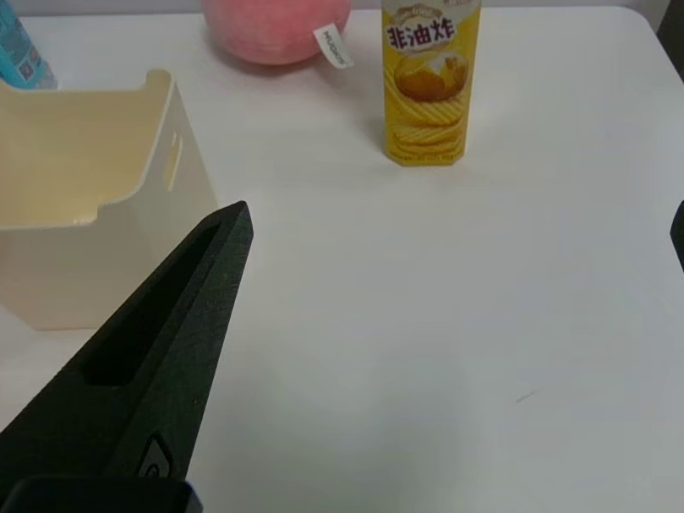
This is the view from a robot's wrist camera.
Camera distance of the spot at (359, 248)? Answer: In this image, the depth of the spot at (359, 248) is roughly 37.9 centimetres.
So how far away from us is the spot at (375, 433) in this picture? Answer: The image puts the spot at (375, 433) at a depth of 30.5 centimetres.
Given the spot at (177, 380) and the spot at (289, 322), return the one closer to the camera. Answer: Between the spot at (177, 380) and the spot at (289, 322), the one that comes first in depth is the spot at (177, 380).
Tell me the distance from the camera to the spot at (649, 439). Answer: From where the picture was taken, the spot at (649, 439) is about 28.6 centimetres away.
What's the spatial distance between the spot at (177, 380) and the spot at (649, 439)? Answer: Going straight from the spot at (177, 380) to the spot at (649, 439) covers 29.1 centimetres.
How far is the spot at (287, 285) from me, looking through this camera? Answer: From the viewpoint of this photo, the spot at (287, 285) is 36.8 centimetres away.
